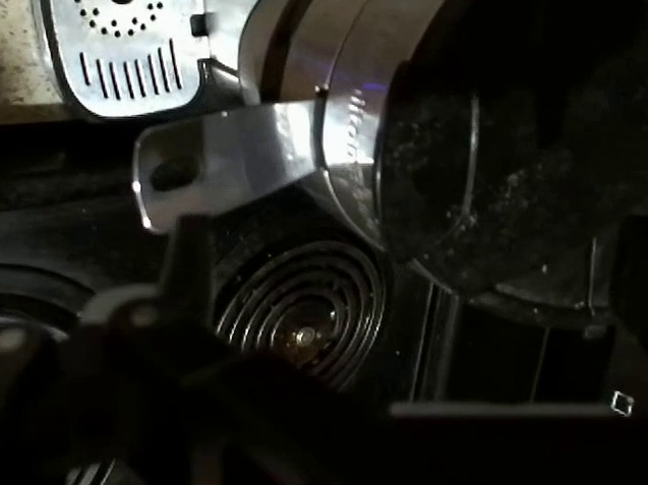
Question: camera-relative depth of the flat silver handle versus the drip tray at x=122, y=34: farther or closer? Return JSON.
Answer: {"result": "closer"}

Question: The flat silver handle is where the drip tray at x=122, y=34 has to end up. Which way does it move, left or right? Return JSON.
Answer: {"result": "right"}

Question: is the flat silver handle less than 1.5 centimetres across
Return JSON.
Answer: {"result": false}

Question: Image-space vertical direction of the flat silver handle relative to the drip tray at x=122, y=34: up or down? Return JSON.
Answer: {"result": "down"}

